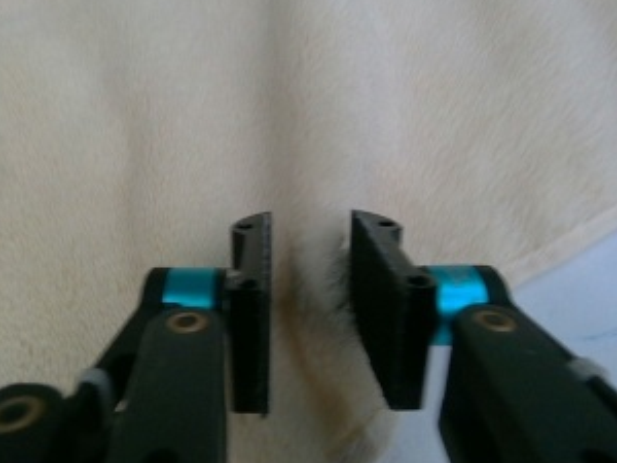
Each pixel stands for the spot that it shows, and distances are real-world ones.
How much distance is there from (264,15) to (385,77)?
4.7 cm

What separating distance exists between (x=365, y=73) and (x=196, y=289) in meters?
0.09

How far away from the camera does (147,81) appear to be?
134 millimetres

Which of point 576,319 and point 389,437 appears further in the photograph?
point 576,319

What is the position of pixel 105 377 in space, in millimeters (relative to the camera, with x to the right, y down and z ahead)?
(-30, 21, 62)

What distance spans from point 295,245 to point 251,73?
0.06 metres

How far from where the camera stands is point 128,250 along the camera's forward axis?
0.358 ft

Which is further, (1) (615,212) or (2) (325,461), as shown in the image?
(1) (615,212)

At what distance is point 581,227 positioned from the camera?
14.0 cm

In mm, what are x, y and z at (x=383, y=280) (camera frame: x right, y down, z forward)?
(14, 9, 84)

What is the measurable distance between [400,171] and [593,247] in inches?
2.50

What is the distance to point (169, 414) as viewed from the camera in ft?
0.17

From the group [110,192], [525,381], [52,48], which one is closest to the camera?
[525,381]

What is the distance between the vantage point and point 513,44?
0.15m

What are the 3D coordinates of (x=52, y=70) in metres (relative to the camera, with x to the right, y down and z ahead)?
(-0.081, -0.051, 0.133)

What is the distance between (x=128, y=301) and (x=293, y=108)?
0.07 metres

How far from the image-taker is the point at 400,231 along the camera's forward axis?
97 millimetres

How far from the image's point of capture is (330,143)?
120 mm

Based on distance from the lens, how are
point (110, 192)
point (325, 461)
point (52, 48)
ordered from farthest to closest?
point (52, 48) > point (110, 192) > point (325, 461)

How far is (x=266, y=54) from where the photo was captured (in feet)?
0.45

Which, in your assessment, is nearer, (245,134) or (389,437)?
(389,437)

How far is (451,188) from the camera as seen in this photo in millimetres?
127
